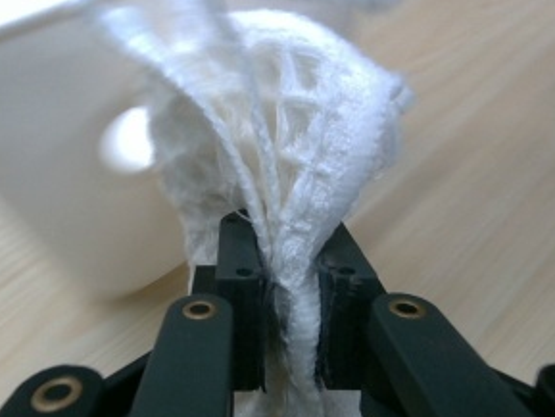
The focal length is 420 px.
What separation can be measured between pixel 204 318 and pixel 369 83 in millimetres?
58

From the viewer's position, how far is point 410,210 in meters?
0.238

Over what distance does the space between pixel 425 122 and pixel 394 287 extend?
122mm

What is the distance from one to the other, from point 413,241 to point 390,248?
0.045ft

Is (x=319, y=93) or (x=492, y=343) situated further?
(x=492, y=343)

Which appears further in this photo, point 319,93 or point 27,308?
point 27,308

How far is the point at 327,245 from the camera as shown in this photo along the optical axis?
0.296 ft

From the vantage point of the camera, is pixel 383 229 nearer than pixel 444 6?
Yes

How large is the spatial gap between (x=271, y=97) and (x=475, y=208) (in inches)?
7.35

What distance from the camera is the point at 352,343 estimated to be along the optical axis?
0.261ft

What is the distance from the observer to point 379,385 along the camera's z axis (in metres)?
0.071

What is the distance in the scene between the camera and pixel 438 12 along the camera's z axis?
13.86 inches

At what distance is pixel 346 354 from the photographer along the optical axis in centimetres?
8.0

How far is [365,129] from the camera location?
0.279 ft

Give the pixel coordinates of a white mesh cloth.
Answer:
[298, 175]

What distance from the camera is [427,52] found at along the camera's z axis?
0.321 metres

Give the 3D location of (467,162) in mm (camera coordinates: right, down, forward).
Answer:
(113, -27, 258)

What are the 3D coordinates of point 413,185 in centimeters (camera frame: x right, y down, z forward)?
(7.8, -1.3, 24.8)
